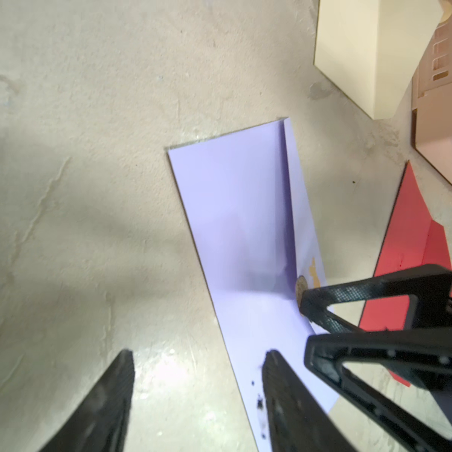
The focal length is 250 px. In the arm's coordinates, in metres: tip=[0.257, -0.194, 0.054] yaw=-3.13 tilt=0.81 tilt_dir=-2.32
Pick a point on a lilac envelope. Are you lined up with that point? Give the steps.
Lilac envelope: pixel (240, 179)
Spot straight below the gripper: (158, 333)
Gap right in the picture ≈ 0.053 m
Gap up in the picture ≈ 0.078 m
Picture right, in the arm's axes = (cos(yaw), sin(yaw)) = (cos(-3.13), sin(-3.13)) = (-1.000, -0.012)
Picture up, in the arm's axes = (-sin(yaw), cos(yaw)) = (0.012, -1.000)
Move = gap right × picture right + gap up × picture up = 0.053 × (-1.000, -0.012) + 0.078 × (0.012, -1.000) = (-0.052, -0.079) m
Target = tip + move = (0.257, -0.194) + (-0.052, -0.079) = (0.205, -0.273) m
Length of the move = √((-0.052)² + (-0.079)²) = 0.095 m
Lined up (within 0.02 m)? 0.095 ≥ 0.02, so no
